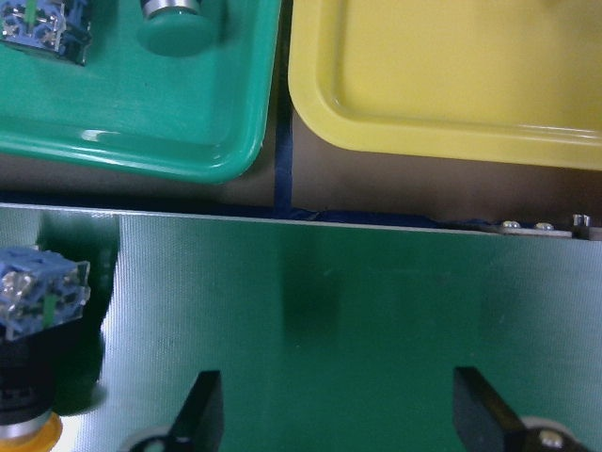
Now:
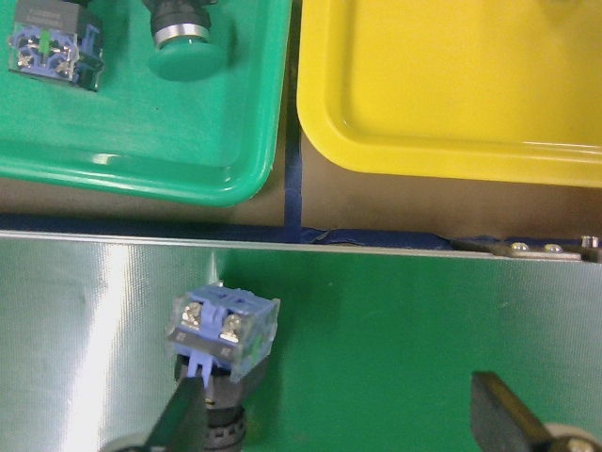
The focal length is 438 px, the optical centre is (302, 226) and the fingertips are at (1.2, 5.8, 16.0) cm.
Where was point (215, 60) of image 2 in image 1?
[206, 34]
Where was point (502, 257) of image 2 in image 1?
[493, 234]
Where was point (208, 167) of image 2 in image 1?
[197, 144]
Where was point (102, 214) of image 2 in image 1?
[88, 191]
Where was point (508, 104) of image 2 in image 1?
[501, 86]
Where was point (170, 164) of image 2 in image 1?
[159, 141]
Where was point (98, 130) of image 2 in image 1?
[85, 105]
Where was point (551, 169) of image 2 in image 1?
[545, 150]
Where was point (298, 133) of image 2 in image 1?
[289, 111]
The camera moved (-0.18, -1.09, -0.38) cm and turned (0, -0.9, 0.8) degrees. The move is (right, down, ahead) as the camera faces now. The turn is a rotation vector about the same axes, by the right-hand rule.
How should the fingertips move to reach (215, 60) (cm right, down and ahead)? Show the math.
Match in image 1: (206, 34)
Lens distortion: small
Without the rotation = (206, 34) rotated by (0, 0.9, -0.8) degrees = (211, 36)
Shift in y = 36 - 60 = -24 px
Pixels from centre = 36 - 226 = -190 px
Depth = (focal length · move down - pixels from centre · move ahead) / shift = (438 · (-1.09) - (-190) · (-0.38)) / (-24) = (-477.42 - 72.2) / (-24) = -549.62 / (-24) = 22.9 cm
Right of the camera = (x - centre x) · depth / focal length = (215 - 302) · 22.9 / 438 = -4.5 cm
Down from the camera = (y - centre y) · depth / focal length = (60 - 226) · 22.9 / 438 = -8.7 cm
Offset = (right, down, depth) - fingertips = (-4.5, -8.7, 22.9) - (1.2, 5.8, 16.0) = (-5.7, -14.5, 6.9) cm
Between the fingers? no
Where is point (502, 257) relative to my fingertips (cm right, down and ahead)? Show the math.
Match in image 1: (493, 234)
Lens distortion: small
Without the rotation = (493, 234) rotated by (0, 0.9, -0.8) degrees = (501, 231)
Shift in y = 231 - 257 = -26 px
Pixels from centre = 231 - 226 = 5 px
Depth = (focal length · move down - pixels from centre · move ahead) / shift = (438 · (-1.09) - 5 · (-0.38)) / (-26) = (-477.42 - (-1.9)) / (-26) = -475.52 / (-26) = 18.3 cm
Right of the camera = (x - centre x) · depth / focal length = (502 - 302) · 18.3 / 438 = 8.4 cm
Down from the camera = (y - centre y) · depth / focal length = (257 - 226) · 18.3 / 438 = 1.3 cm
Offset = (right, down, depth) - fingertips = (8.4, 1.3, 18.3) - (1.2, 5.8, 16.0) = (7.2, -4.5, 2.3) cm
Between the fingers? no
